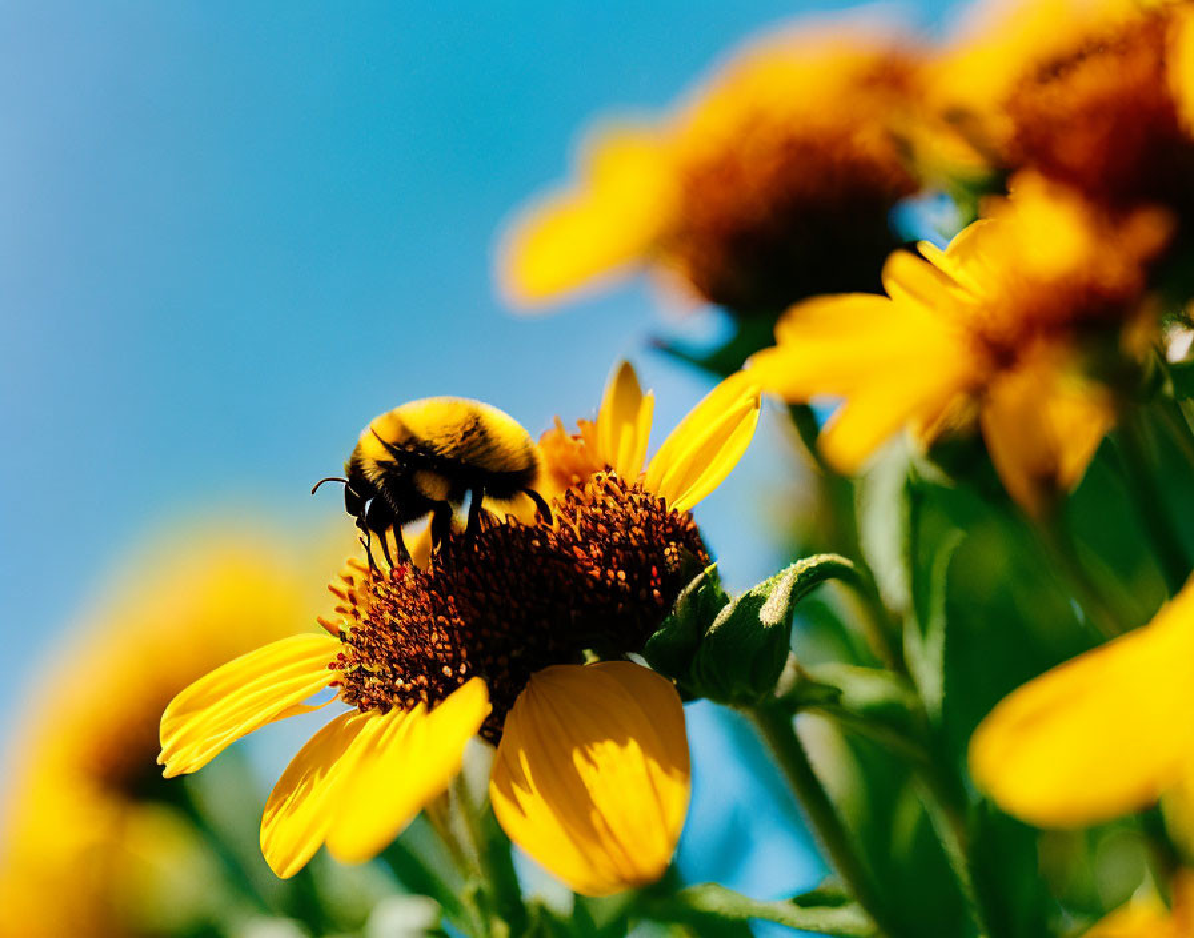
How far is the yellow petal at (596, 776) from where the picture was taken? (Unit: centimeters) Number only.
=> 13.2
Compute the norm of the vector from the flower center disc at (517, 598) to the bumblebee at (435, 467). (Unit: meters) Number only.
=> 0.023
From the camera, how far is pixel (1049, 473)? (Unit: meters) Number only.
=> 0.128
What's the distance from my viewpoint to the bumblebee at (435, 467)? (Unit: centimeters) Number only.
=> 16.1
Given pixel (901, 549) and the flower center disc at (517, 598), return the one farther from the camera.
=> pixel (901, 549)
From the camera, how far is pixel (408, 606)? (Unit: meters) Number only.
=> 0.149
